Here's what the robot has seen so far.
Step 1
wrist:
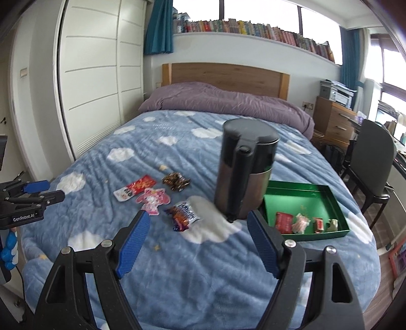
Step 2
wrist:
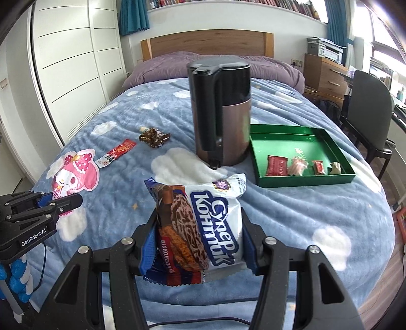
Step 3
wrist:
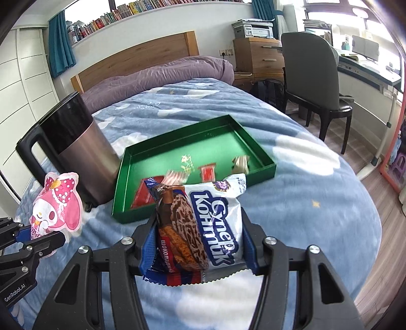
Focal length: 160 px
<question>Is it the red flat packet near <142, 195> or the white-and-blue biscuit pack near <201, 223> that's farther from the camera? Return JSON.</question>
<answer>{"estimate": "red flat packet"}</answer>
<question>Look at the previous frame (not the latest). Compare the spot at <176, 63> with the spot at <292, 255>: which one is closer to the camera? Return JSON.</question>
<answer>{"estimate": "spot at <292, 255>"}</answer>
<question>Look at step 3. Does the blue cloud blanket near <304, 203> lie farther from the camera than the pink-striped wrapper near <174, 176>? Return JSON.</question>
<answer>{"estimate": false}</answer>
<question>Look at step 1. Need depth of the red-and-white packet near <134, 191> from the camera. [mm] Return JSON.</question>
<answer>{"estimate_mm": 462}</answer>
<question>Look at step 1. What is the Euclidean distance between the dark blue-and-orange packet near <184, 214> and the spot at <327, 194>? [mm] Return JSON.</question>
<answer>{"estimate_mm": 528}</answer>
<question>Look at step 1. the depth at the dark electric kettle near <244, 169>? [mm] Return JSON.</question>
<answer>{"estimate_mm": 251}</answer>
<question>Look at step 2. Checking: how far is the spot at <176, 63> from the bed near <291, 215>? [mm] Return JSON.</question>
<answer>{"estimate_mm": 1400}</answer>
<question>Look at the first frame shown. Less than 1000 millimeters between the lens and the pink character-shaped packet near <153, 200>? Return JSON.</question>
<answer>{"estimate": true}</answer>
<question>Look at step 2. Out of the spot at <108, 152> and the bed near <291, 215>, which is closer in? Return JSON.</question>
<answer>{"estimate": "bed near <291, 215>"}</answer>
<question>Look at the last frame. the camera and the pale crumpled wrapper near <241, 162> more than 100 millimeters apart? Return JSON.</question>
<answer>{"estimate": true}</answer>
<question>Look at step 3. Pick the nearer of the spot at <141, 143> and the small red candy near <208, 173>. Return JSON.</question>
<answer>{"estimate": "small red candy near <208, 173>"}</answer>
